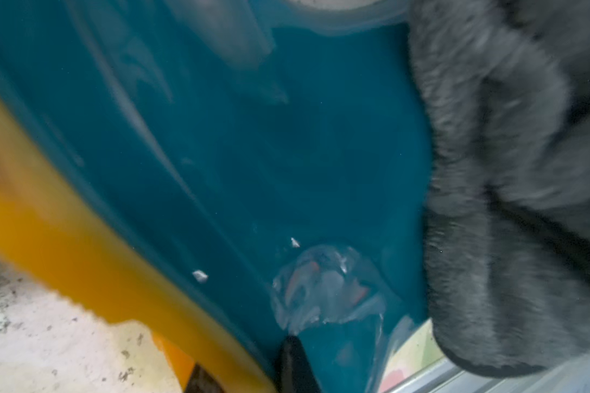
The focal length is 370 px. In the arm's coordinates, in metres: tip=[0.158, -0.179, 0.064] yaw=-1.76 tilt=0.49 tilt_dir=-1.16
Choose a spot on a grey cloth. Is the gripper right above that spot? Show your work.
Grey cloth: at (525, 119)
Going straight down, the gripper lands at: (194, 263)
Error right in the image: about 0.066 m
Error up in the image: about 0.058 m
Image right, in the arm's axes = (cos(yaw), sin(yaw)) = (cos(-1.76), sin(-1.76)) = (-0.188, -0.982)
Image up, in the arm's axes = (-sin(yaw), cos(yaw)) = (0.982, -0.188)
Move = error right * image right + error up * image up = 0.066 * (-0.188, -0.982) + 0.058 * (0.982, -0.188) = (0.045, -0.076) m
New position = tip + move = (0.158, -0.179) + (0.045, -0.076) = (0.203, -0.255) m
Distance to move = sqrt(0.045^2 + (-0.076)^2) = 0.088 m
Lined up (within 0.02 m)? 0.088 >= 0.02, so no
